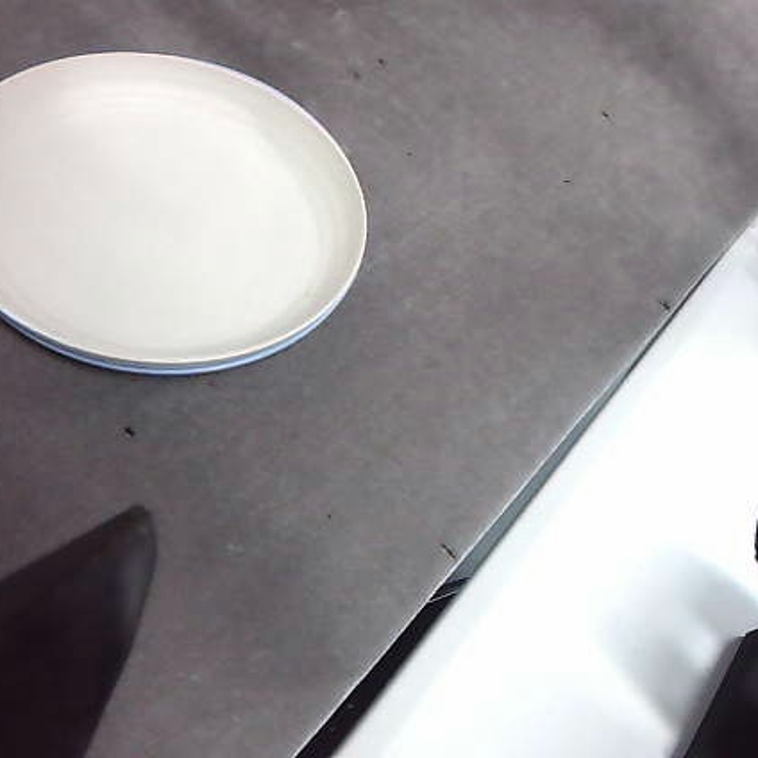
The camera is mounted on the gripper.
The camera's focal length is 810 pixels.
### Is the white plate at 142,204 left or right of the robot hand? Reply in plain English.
Hmm, left.

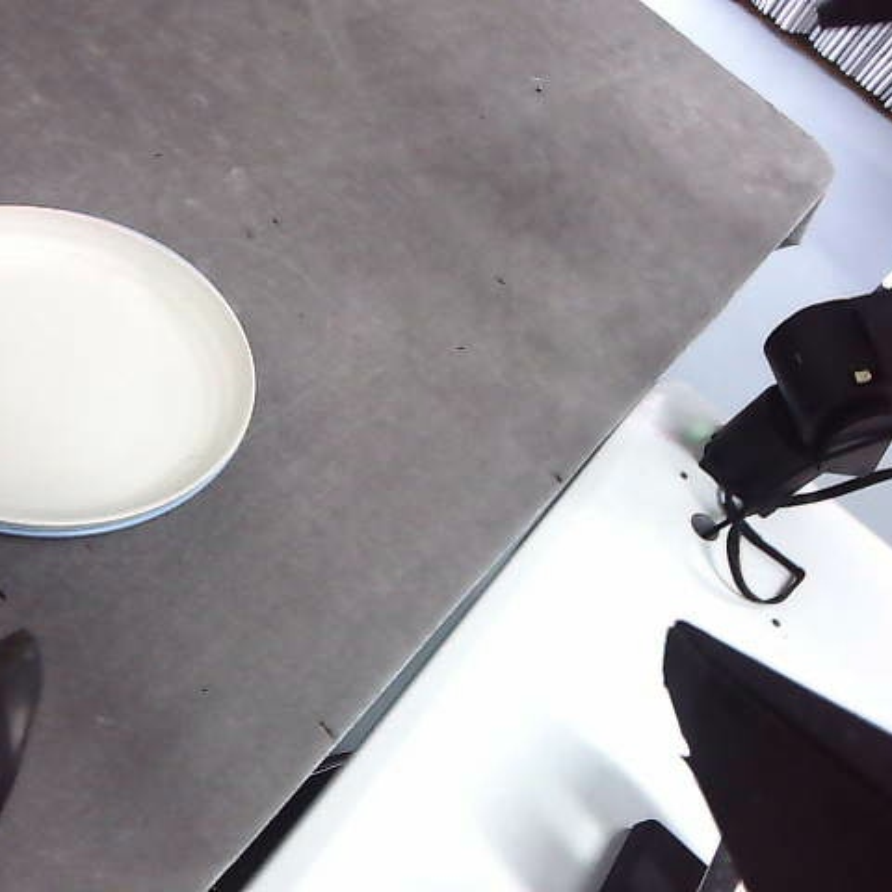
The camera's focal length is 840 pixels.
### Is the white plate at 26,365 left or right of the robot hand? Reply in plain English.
Hmm, left.

